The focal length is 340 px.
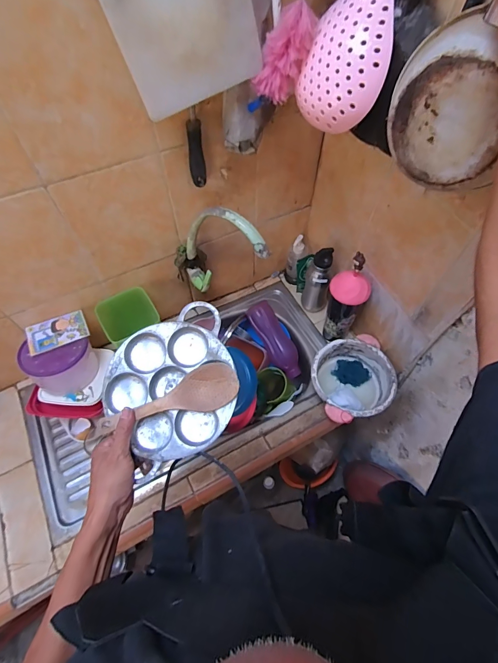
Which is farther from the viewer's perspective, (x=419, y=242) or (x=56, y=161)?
(x=419, y=242)

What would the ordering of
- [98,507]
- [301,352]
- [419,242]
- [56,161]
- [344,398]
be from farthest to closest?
[301,352], [344,398], [419,242], [56,161], [98,507]

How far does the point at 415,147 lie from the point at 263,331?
0.599 m

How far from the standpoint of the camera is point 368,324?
34.28 inches

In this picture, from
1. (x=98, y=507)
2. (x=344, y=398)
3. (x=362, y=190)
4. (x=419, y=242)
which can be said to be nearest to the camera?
(x=98, y=507)

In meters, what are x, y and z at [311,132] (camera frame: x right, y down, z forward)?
(0.130, -0.415, 0.715)

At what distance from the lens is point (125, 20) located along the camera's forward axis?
41.5 centimetres

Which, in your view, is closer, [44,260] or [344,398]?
[44,260]

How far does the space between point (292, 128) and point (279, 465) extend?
108.6 cm

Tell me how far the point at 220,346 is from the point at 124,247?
0.361 m

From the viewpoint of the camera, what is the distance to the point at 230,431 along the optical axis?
844 millimetres

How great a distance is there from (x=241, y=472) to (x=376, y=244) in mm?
581

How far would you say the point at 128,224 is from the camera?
2.227 feet

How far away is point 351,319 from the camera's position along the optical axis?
2.765 feet

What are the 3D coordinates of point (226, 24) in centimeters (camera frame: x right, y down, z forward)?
(-3.0, -41.0, 45.8)

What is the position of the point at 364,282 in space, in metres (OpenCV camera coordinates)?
(0.253, -0.108, 0.749)

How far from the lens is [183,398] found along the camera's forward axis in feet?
1.564

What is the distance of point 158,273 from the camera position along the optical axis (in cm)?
81.7

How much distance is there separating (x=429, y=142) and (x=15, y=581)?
0.985 metres

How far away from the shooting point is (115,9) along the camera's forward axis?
0.405 metres

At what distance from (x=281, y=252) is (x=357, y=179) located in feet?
1.053

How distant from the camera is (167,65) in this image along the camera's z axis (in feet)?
1.520

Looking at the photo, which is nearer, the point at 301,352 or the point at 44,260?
the point at 44,260
